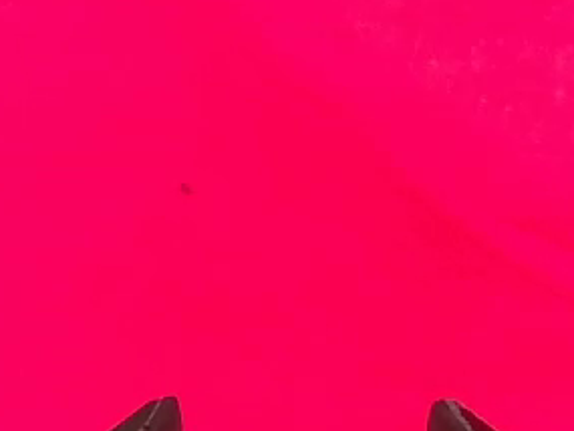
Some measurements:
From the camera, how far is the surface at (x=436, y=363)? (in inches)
8.6
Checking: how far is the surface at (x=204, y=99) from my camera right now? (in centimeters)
21.5
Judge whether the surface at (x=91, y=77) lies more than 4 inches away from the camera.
yes
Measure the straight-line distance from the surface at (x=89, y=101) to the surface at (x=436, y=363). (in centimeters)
11.8
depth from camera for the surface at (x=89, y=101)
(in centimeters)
21.6
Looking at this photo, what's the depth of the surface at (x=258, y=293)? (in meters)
0.219
